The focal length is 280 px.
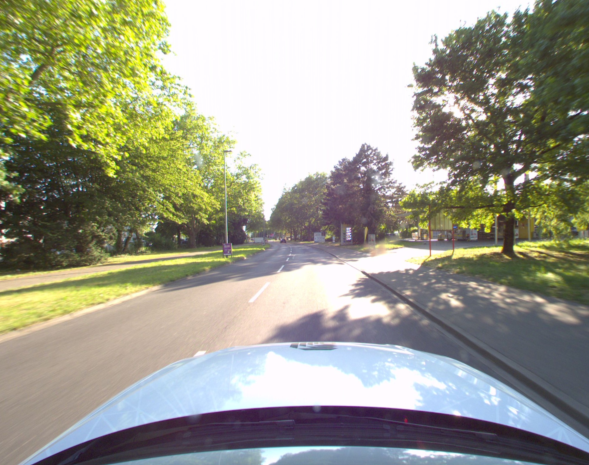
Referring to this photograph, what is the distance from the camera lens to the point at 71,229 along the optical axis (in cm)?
1885

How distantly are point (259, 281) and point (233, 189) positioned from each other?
35117mm

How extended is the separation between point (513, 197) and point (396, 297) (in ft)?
31.9

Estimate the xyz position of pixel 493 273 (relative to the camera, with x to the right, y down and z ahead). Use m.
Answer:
(6.22, 1.26, 8.40)

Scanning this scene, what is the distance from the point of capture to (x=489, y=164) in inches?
489

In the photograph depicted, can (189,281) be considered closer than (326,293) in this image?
No

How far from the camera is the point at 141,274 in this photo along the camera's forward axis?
1151cm

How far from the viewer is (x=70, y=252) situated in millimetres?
20149

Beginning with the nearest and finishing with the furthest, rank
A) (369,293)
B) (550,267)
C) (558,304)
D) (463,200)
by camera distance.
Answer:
(558,304), (369,293), (550,267), (463,200)

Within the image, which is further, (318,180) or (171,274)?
(318,180)

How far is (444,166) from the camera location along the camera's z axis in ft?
40.7

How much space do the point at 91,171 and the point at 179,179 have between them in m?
6.44

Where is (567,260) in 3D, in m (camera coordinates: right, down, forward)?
(11.18, 1.12, 10.88)

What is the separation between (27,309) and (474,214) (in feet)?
70.8

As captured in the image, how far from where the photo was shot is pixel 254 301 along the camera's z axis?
22.4 ft

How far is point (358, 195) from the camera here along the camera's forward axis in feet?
132

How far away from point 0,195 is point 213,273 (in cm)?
1551

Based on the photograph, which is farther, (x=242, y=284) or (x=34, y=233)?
(x=34, y=233)

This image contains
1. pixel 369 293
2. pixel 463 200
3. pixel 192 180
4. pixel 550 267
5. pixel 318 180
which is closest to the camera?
pixel 369 293

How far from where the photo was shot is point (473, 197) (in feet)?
50.1

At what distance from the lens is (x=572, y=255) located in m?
12.4

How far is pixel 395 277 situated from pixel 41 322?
30.8ft

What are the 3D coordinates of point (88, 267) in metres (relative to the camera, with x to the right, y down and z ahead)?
(-11.82, 2.03, 16.93)
